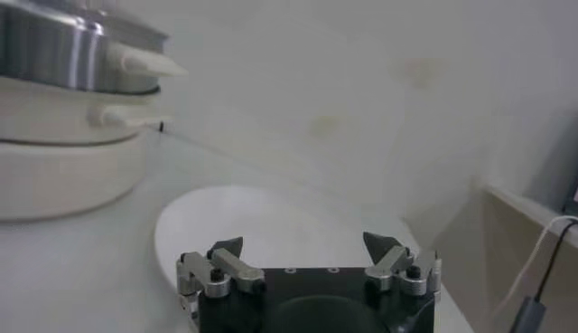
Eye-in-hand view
point-to-point distance the spot at pixel [198, 74]–the steamer located at [53, 53] (cm): 44
point-to-point distance the spot at pixel [526, 52]–the plate located at [263, 226] (cm): 65
point-to-point distance the spot at pixel [316, 219]–the spot at pixel [480, 273] (cm): 51
point-to-point distance the spot at pixel [306, 147]–the spot at pixel [250, 97] (cm): 17
camera range to the spot at pixel [214, 83] (cm): 67
camera range gap the plate located at [263, 226] over the steamer located at [53, 53] (cm): 20
the spot at pixel [198, 74] vs the spot at pixel [316, 219] nearer: spot at pixel [316, 219]
camera range to the spot at pixel [250, 97] (cm): 67
